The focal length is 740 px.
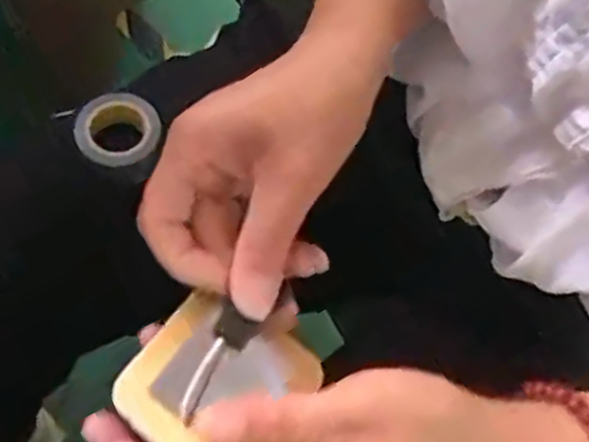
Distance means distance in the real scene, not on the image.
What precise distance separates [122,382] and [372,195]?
0.171 m

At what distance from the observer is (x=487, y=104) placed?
0.365m

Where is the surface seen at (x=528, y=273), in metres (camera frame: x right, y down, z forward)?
(0.102, 0.021, 0.368)

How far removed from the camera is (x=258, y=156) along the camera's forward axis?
0.302 metres

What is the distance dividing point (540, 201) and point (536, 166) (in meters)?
0.017

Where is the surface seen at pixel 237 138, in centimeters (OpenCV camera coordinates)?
(-2.4, -3.3, 30.0)

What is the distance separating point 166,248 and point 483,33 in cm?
15.2

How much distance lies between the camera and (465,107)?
37.2cm

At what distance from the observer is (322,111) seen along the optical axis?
0.311m

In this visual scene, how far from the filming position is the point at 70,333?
841 millimetres

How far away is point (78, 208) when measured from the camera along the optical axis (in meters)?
0.850

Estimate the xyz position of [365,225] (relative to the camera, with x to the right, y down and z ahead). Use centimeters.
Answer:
(3.4, 0.1, 40.1)

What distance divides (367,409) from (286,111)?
11.7cm

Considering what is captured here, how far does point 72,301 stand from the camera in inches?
33.06

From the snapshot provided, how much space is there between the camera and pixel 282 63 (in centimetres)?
32.0

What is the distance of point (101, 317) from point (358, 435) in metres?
0.622

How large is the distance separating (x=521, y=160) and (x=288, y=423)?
16.8 cm

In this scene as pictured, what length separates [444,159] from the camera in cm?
38.7
